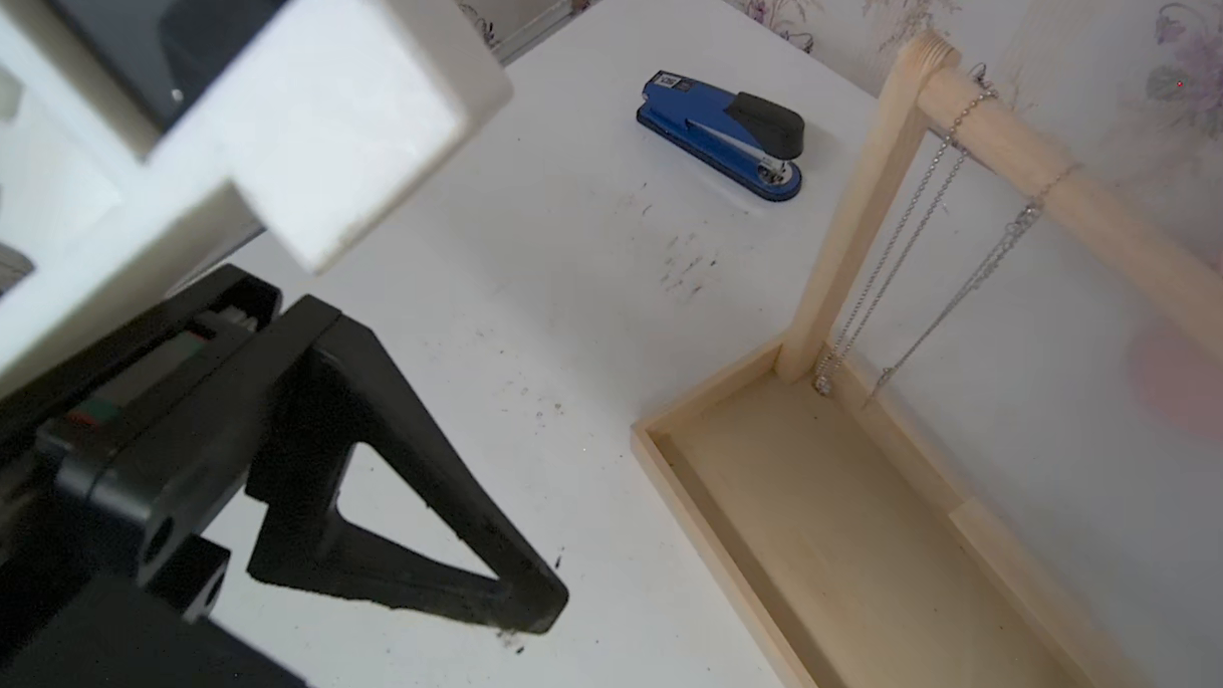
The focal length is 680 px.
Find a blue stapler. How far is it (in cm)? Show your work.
Pixel: (742, 134)
Opposite edges: (643, 87), (793, 162)
Apparent span = √((793 − 643)² + (162 − 87)²) = 168 px
Actual span ≈ 14.4 cm
Depth = focal length × actual span / apparent span = 680 × 14.4 / 168 = 58.3 cm
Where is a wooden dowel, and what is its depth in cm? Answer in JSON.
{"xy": [897, 134], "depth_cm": 29.1}
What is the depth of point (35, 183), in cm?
9.5
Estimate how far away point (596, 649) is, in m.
0.419
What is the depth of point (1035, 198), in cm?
25.1
